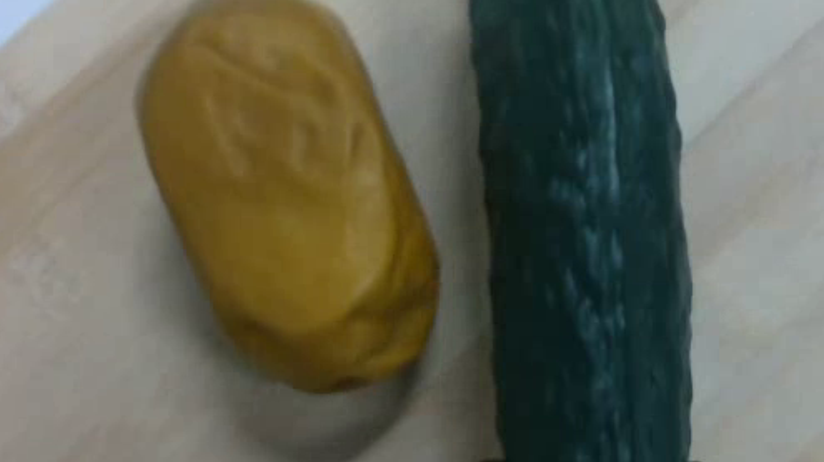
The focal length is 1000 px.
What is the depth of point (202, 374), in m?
0.245
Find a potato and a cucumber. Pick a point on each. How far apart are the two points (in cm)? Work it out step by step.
Potato: pixel (287, 186), depth ≈ 19.2 cm
Cucumber: pixel (585, 270), depth ≈ 15.4 cm
Offset across the image ≈ 5.4 cm
Depth offset = 19.2 - 15.4 = 3.8 cm
Total distance = sqrt(offset across the image^2 + depth offset^2) = sqrt(5.4^2 + 3.8^2) = 6.6 cm
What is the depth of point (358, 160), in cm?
19.4
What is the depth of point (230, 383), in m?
0.245
